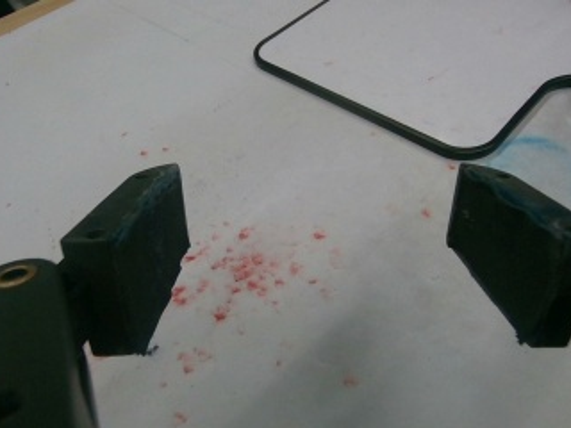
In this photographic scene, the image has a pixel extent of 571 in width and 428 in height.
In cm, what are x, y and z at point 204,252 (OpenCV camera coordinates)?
(-3.4, 1.6, 16.6)

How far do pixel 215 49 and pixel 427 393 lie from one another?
0.240 metres

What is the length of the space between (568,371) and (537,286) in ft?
0.219

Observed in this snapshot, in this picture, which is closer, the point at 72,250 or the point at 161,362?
the point at 72,250

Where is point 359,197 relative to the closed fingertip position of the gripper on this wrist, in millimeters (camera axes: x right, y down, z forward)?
(24, -3, 62)

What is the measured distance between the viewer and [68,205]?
195 millimetres

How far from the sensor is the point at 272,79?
231 millimetres

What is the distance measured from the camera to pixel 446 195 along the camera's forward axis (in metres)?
0.163

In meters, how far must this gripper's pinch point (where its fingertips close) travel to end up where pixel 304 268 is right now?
0.053

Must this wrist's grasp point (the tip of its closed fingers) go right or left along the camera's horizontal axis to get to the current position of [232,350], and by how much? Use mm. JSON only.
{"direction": "left", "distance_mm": 27}

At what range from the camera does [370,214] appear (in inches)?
6.43

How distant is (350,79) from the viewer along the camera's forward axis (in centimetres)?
21.5

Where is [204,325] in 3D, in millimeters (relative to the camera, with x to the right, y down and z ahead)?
(-30, 42, 146)

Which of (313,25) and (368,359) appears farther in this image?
(313,25)

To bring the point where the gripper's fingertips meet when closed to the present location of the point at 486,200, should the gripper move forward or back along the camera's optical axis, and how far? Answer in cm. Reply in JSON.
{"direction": "back", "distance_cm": 1.8}

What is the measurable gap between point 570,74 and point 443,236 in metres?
0.121

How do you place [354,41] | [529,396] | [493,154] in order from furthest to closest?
[354,41] > [493,154] > [529,396]

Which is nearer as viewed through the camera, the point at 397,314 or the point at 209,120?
the point at 397,314

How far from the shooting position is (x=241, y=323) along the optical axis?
0.144 meters

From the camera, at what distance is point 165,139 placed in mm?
214

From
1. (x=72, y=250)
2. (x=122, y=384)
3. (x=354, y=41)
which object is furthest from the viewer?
(x=354, y=41)

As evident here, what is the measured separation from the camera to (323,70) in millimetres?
225

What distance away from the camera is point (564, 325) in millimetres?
75

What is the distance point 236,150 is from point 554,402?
0.535ft

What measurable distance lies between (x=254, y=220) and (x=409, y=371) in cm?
8.7

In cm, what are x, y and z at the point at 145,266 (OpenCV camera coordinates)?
(-3.0, 1.1, 8.5)

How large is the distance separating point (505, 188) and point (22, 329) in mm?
97
